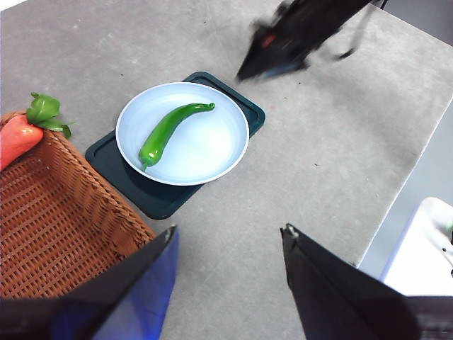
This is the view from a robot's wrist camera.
[request] On which side should I place a label so it sits over the wicker basket near (68, 227), left or right?
[reply] Left
[request] If each half of the frame held a separate inventory, which half's inventory, right or left, would contain the wicker basket near (68, 227)?
[reply] Left
